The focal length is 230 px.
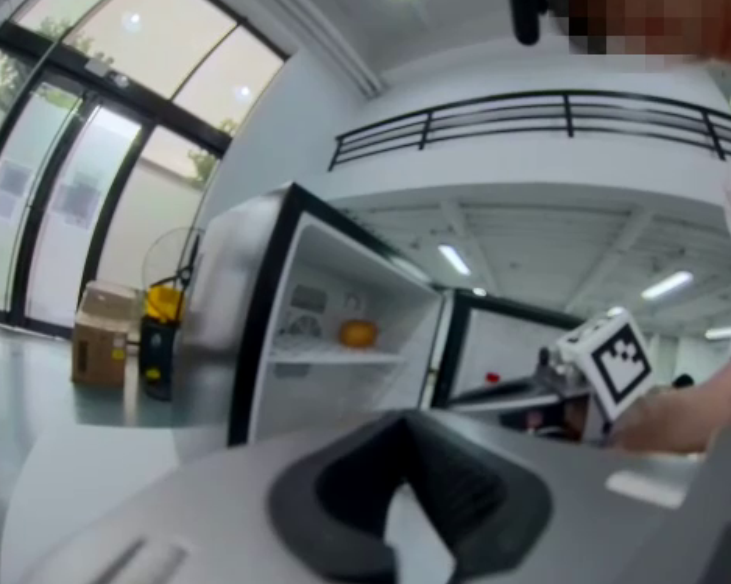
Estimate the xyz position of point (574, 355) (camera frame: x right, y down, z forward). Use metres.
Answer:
(0.173, 0.054, 0.147)

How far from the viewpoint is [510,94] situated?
5.840 feet

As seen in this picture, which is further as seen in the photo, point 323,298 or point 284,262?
point 323,298

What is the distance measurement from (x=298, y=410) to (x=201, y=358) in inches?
11.66

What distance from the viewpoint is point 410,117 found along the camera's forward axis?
8.307 ft

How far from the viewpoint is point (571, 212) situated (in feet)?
5.93

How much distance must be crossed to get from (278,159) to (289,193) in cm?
320.3

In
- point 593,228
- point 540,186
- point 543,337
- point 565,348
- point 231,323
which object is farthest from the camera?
point 593,228

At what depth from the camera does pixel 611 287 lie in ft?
8.81

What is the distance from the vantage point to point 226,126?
2436 millimetres

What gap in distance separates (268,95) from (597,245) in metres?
4.59

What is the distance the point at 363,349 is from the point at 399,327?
0.357 ft

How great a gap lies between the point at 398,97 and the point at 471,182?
2452mm

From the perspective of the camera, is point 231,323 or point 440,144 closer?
point 231,323

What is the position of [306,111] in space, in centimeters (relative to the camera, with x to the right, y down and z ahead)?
(-90.7, -254.9, 286.7)

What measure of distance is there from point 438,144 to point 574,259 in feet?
8.12

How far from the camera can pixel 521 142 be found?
1.51 m

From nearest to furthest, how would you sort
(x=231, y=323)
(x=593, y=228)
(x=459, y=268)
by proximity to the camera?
(x=231, y=323) → (x=593, y=228) → (x=459, y=268)

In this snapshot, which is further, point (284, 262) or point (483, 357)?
point (483, 357)

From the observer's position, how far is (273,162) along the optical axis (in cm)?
274.3

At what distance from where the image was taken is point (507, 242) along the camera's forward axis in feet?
9.40

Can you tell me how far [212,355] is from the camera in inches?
9.79

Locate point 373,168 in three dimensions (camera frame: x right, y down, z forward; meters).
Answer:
(0.062, -1.392, 2.486)
